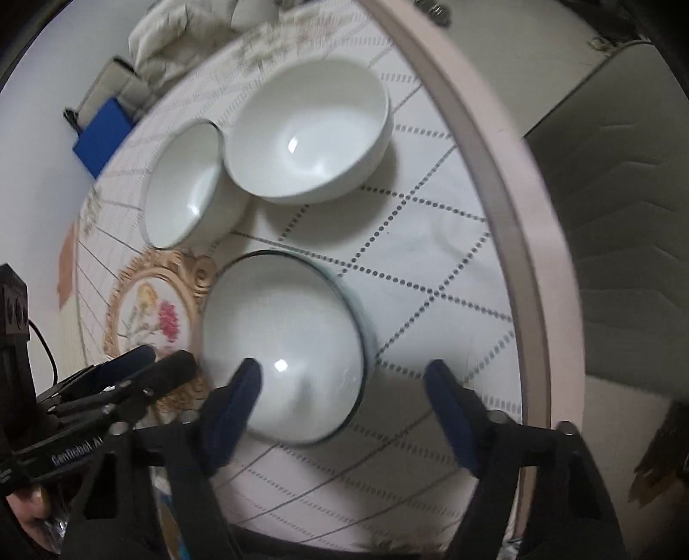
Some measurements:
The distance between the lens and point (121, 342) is 312 mm.
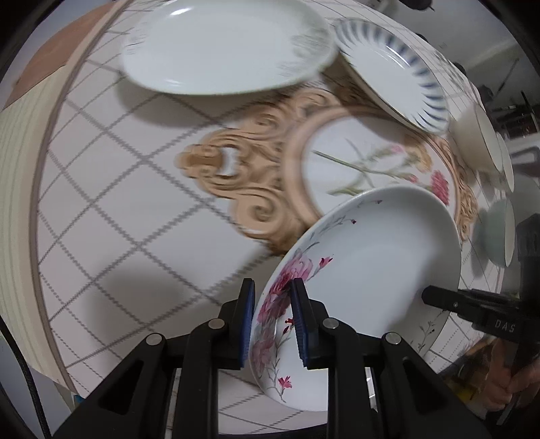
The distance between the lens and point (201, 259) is 143 mm.
